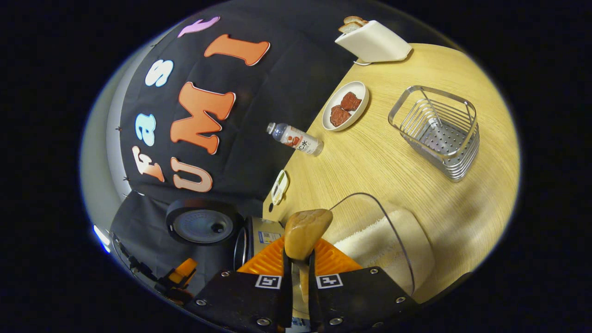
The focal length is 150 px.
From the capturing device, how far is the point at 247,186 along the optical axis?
0.896 metres

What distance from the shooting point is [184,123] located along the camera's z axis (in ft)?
1.867

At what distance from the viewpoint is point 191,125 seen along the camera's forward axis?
586mm

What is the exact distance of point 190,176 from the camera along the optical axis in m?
0.783

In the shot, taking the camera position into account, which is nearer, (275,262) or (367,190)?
(275,262)

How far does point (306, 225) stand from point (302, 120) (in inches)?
26.26

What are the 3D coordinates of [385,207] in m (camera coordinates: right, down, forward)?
(0.144, 0.071, 0.202)

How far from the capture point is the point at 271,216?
0.712 meters

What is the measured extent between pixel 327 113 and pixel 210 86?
55.2 centimetres

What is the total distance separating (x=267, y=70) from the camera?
51.0cm

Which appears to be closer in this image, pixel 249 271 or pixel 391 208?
pixel 249 271

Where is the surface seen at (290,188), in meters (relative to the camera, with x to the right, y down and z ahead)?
(-0.029, 0.091, 0.625)

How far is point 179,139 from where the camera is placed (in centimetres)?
61.5

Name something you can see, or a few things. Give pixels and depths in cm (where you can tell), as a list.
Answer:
- white plate (345, 106): 40.2 cm
- clear container (393, 240)
- white toaster (372, 42)
- small plastic bottle (296, 138): 43.5 cm

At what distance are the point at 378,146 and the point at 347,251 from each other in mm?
238

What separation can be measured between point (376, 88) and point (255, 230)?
0.538 metres

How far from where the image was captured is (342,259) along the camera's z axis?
87mm

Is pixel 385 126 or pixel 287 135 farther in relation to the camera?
pixel 287 135
